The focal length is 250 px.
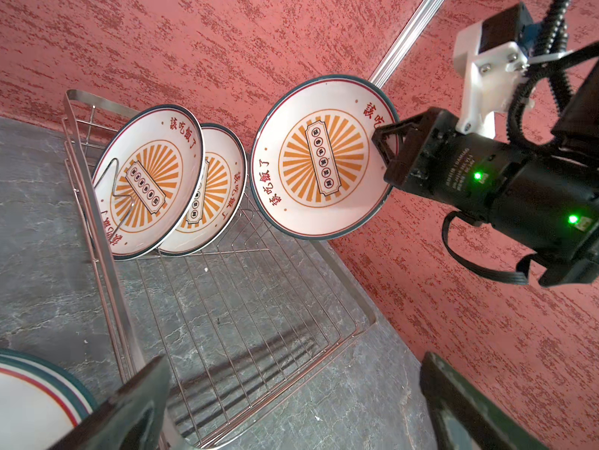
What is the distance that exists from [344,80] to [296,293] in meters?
0.341

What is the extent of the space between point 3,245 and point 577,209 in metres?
0.465

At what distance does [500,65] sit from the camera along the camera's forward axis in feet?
0.645

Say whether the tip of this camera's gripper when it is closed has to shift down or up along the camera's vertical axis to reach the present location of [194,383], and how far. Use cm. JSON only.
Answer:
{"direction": "down", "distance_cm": 10.7}

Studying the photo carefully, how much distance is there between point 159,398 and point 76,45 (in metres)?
0.501

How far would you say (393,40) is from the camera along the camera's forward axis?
0.726 metres

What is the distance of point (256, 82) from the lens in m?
0.567

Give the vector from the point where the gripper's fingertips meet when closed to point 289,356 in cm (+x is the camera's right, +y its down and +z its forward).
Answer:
(-1.3, 13.0, 28.0)

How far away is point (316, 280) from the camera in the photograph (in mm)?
572

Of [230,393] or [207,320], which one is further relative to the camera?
[207,320]

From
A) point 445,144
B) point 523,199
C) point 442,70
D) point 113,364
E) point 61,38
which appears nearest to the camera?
point 523,199

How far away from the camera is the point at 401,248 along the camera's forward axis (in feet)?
2.378

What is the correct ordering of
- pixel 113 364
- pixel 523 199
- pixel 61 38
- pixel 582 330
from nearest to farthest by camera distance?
1. pixel 523 199
2. pixel 113 364
3. pixel 61 38
4. pixel 582 330

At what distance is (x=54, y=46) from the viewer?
1.166 ft

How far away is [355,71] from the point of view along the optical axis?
0.722 meters

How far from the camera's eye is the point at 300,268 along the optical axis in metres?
0.570

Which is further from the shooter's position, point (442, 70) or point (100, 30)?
point (442, 70)

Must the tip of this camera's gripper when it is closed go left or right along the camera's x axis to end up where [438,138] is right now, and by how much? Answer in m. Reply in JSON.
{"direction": "right", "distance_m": 0.115}

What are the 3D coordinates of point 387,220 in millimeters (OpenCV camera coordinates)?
(260, -12, 753)

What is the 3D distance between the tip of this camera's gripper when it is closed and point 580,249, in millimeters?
179

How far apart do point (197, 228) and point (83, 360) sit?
0.162m

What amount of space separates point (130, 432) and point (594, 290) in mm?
770

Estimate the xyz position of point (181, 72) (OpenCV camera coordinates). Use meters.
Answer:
(-0.221, -0.266, 0.467)

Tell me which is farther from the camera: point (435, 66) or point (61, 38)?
point (435, 66)

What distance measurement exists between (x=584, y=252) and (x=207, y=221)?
33.6 centimetres

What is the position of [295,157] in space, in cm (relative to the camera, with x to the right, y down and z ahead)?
(-0.6, -8.4, 33.8)

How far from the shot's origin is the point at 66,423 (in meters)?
0.171
